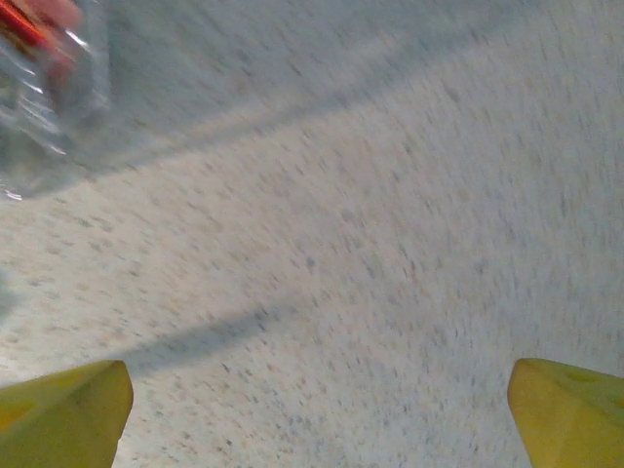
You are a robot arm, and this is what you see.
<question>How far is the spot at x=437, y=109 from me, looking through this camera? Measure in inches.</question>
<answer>around 8.6 inches</answer>
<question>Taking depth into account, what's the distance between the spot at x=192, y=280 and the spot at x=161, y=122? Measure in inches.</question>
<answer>around 3.1 inches</answer>
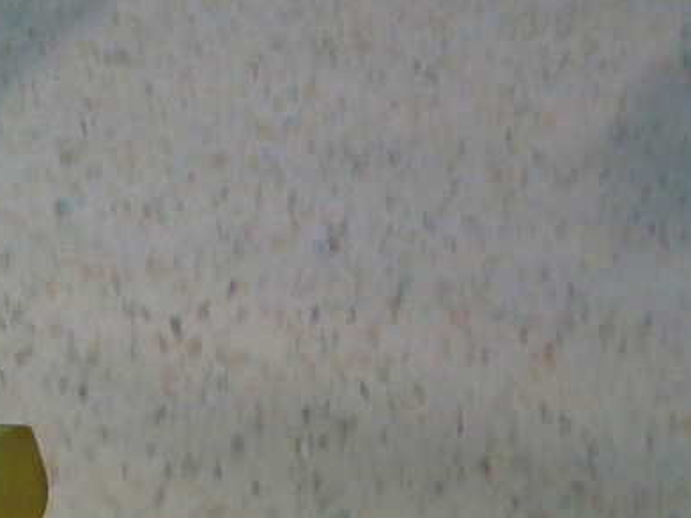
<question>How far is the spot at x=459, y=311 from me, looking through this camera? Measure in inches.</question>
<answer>around 6.6 inches</answer>
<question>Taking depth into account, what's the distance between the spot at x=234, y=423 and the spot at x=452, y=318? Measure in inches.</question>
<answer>around 2.2 inches</answer>
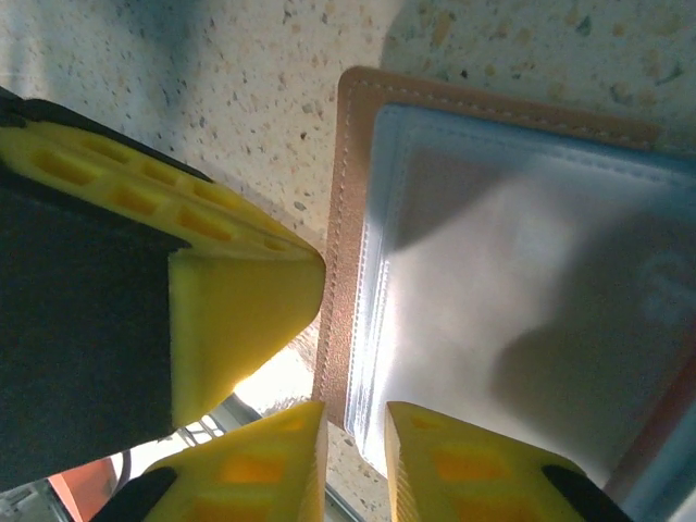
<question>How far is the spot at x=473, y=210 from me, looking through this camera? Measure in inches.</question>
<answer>around 3.0 inches</answer>
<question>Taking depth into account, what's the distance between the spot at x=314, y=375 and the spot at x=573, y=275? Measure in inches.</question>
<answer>around 3.7 inches</answer>
